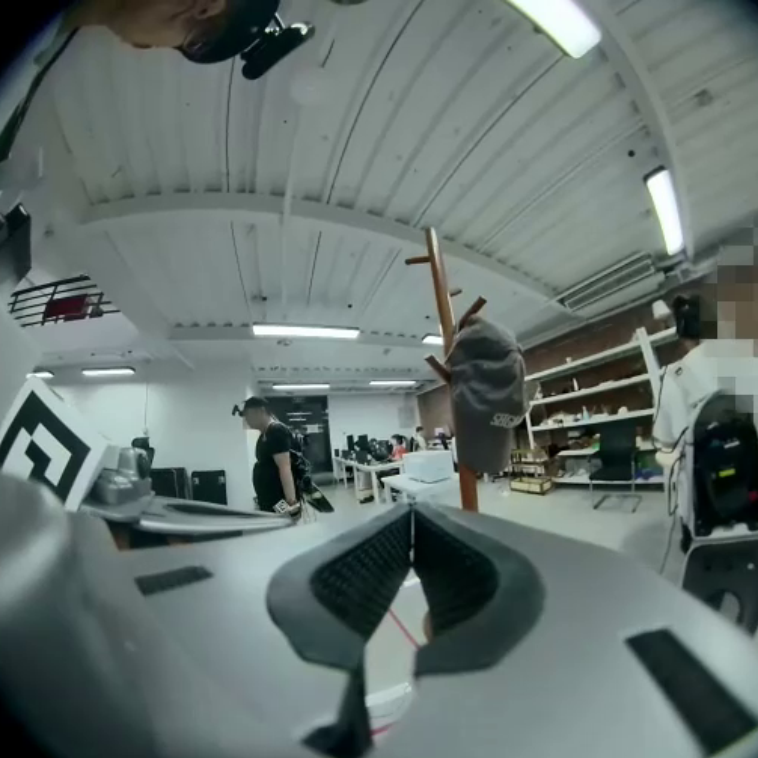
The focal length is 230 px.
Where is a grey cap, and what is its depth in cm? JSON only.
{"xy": [487, 365], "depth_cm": 33.9}
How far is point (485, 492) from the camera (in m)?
3.75
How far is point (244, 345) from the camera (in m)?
3.15
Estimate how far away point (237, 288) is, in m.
2.00
